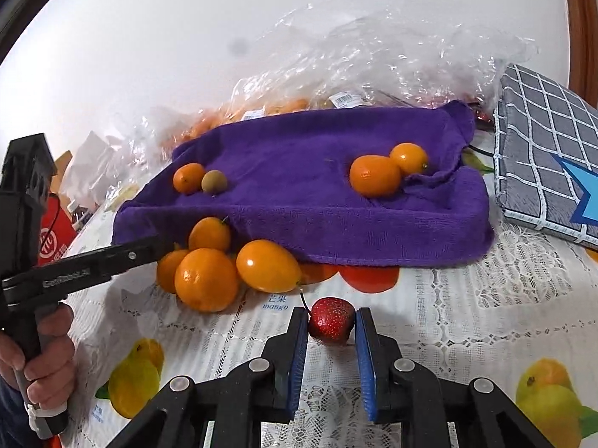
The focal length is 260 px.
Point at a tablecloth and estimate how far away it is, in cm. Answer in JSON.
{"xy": [475, 324], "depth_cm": 12.4}
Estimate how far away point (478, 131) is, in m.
0.285
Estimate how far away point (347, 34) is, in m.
0.327
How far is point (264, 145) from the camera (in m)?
0.330
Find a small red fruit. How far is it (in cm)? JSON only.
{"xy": [331, 323], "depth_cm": 11.1}
